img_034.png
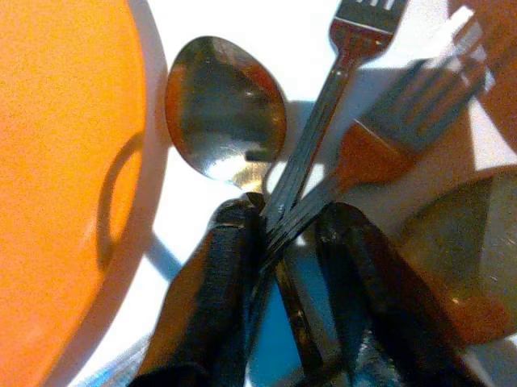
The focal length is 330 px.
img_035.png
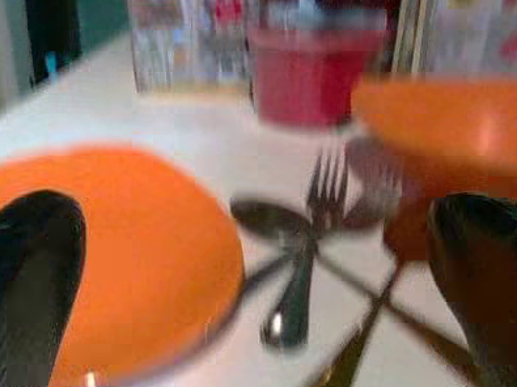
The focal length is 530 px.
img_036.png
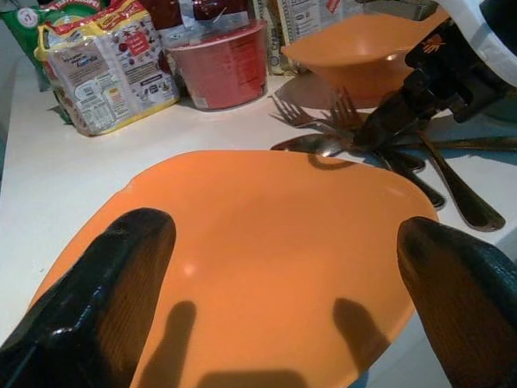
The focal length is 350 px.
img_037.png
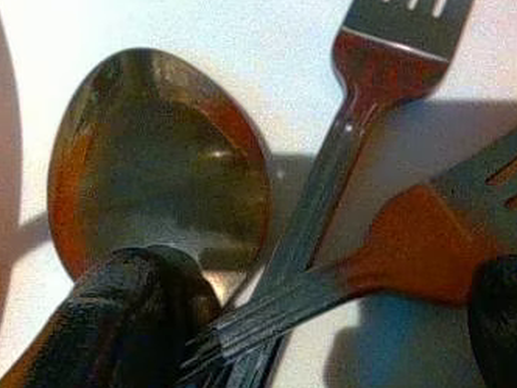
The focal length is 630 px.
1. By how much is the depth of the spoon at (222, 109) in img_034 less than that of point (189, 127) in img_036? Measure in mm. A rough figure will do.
317
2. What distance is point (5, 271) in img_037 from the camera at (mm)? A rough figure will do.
109
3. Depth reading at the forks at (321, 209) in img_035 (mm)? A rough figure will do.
346
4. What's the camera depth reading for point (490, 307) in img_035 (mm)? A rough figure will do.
87
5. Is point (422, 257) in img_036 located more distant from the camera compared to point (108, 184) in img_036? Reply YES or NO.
NO
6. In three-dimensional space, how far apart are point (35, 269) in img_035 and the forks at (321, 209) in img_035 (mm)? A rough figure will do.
283
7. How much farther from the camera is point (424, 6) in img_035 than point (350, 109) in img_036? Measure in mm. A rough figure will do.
109
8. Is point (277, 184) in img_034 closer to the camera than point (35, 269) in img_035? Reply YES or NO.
NO
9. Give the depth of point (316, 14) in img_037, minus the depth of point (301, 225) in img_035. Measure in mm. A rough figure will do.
-190
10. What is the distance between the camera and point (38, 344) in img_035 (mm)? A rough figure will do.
75
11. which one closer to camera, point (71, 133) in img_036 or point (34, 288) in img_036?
point (34, 288) in img_036
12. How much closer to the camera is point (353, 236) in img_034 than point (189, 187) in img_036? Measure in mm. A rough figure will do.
199
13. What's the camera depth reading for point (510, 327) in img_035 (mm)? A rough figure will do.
82
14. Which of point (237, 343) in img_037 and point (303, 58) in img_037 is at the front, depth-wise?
point (237, 343) in img_037
